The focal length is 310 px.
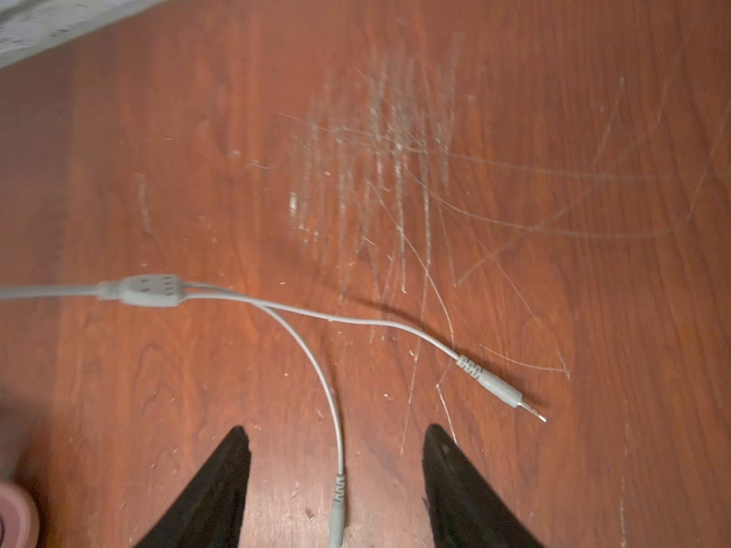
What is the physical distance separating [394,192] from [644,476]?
187mm

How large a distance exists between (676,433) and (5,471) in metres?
0.50

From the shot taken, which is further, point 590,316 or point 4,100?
point 4,100

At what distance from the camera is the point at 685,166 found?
0.17 m

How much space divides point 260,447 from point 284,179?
17.8 centimetres

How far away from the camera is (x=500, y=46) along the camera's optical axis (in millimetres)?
197

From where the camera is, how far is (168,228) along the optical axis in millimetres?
241

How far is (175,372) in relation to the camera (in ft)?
0.75

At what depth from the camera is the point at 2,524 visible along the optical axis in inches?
8.52

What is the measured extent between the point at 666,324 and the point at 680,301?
0.01 m

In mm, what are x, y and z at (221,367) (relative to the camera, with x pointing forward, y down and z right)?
(219, 65, -108)

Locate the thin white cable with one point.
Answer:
[9, 293]

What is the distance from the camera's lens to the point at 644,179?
0.579ft

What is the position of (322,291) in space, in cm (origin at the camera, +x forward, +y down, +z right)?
(20.8, 1.1, -3.1)

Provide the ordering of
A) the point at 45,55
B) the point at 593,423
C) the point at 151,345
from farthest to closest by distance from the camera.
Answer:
the point at 45,55 → the point at 151,345 → the point at 593,423

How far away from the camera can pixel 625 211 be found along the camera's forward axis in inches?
6.97

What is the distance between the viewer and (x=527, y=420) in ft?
0.58

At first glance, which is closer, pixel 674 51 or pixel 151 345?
pixel 674 51
